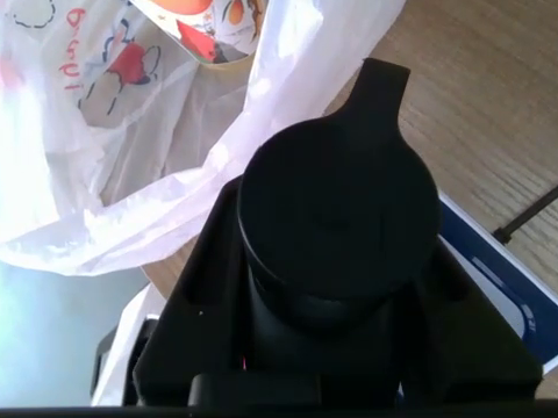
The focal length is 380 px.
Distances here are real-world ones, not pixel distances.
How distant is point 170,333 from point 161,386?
11 mm

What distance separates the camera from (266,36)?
0.691 ft

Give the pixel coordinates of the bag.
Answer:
(56, 151)

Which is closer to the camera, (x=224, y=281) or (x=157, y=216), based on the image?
(x=224, y=281)

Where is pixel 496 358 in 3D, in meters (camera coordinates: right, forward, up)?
(0.042, 0.072, -0.029)

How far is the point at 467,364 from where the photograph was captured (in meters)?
0.071

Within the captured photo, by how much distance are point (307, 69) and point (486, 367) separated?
0.191m

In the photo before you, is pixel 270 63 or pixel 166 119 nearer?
pixel 270 63

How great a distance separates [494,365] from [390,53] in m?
0.205

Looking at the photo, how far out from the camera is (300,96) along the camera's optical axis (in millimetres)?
235

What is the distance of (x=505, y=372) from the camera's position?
0.069m

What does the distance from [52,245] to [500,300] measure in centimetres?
24.7

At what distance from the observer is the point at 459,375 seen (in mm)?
69

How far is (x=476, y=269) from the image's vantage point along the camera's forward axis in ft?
0.581

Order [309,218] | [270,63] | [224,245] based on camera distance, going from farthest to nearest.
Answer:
[270,63] → [224,245] → [309,218]

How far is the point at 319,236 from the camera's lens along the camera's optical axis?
2.59 inches

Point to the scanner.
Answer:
(527,308)

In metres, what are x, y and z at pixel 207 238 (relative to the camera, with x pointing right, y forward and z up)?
(-0.018, 0.097, -0.007)

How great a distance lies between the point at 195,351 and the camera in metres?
0.072
